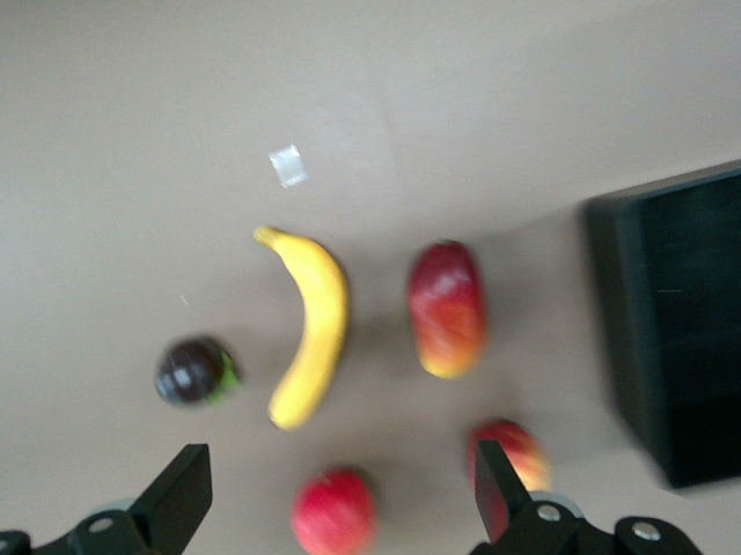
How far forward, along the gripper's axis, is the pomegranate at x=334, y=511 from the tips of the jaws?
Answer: Something like 232 mm.
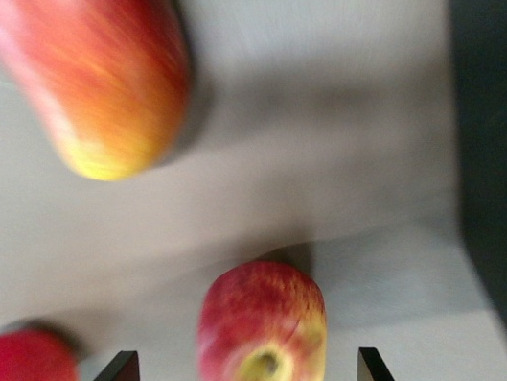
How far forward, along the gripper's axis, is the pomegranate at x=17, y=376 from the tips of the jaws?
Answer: Something like 46 mm.
